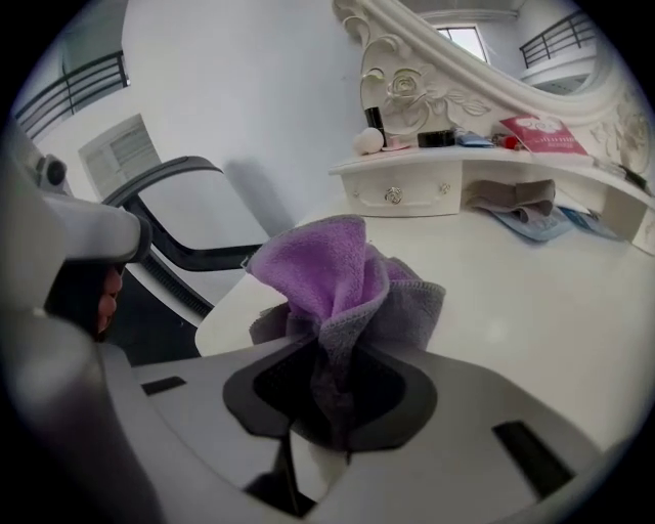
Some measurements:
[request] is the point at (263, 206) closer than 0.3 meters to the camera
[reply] Nope
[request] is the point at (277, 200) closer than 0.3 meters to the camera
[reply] Nope
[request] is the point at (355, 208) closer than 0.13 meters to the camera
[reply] Nope
